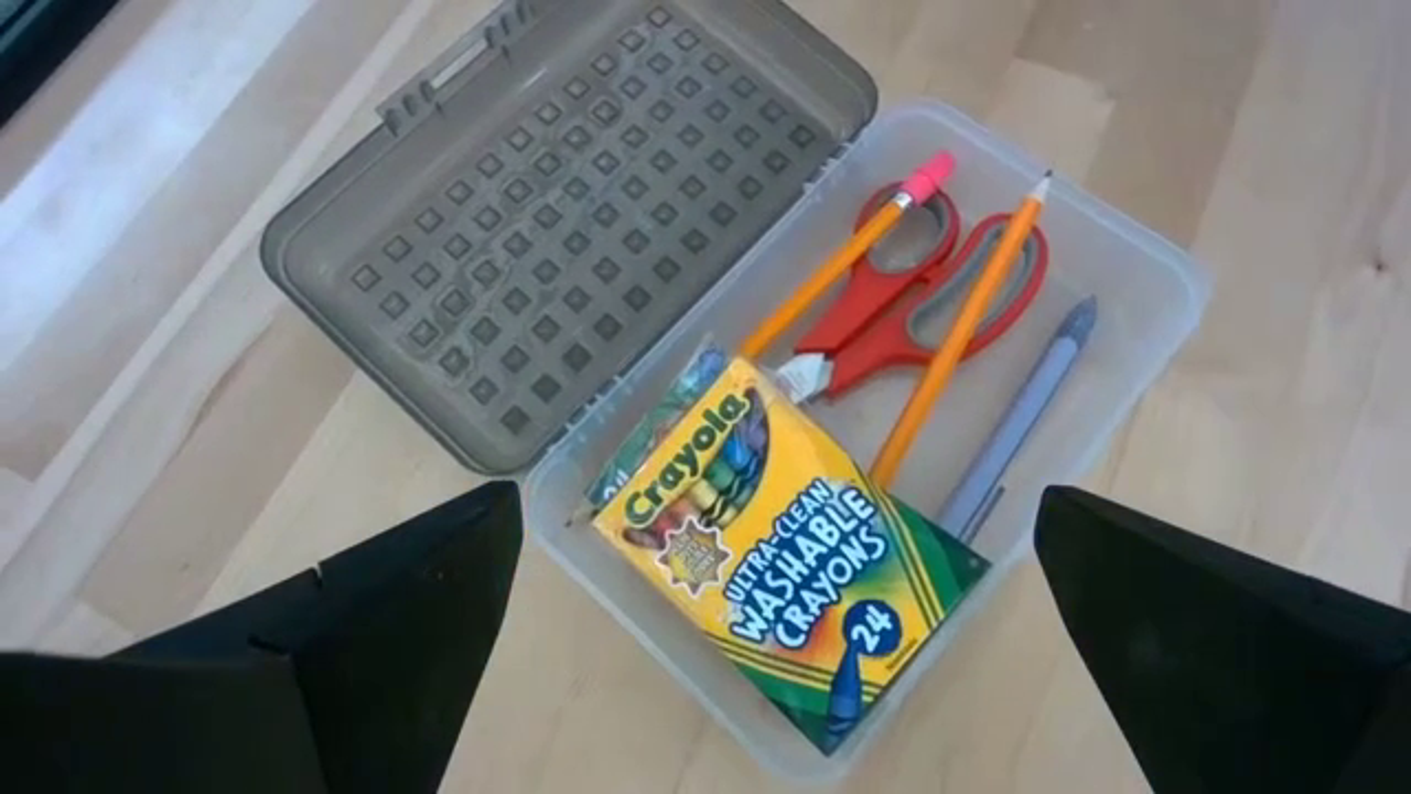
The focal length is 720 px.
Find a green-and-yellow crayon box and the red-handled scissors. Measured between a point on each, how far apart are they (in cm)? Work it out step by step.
Green-and-yellow crayon box: at (816, 576), depth ~ 20.3 cm
Red-handled scissors: at (860, 340), depth ~ 27.0 cm
Difference across the image ~ 7.8 cm
Depth difference = 27.0 - 20.3 = 6.7 cm
Distance = sqrt(difference across the image**2 + depth difference**2) = sqrt(7.8**2 + 6.7**2) = 10.3 cm
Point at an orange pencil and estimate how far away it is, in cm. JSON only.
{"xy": [938, 373], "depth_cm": 24.5}
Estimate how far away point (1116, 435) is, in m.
0.261
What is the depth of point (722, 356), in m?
0.255
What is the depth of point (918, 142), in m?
0.277
